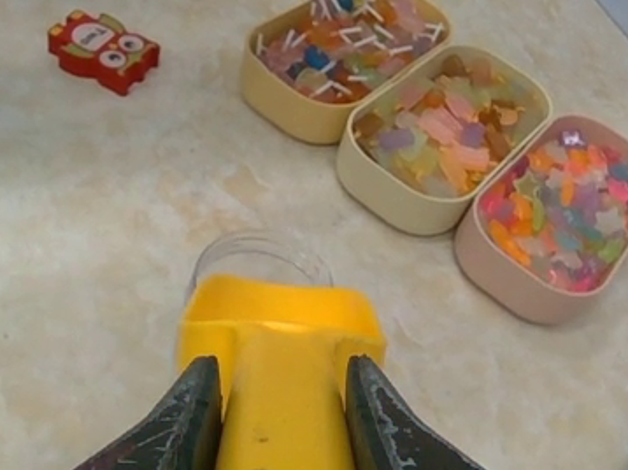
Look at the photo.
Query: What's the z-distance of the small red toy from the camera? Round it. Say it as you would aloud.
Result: Fifty-four centimetres.
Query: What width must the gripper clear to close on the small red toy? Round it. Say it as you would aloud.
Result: Seven centimetres.
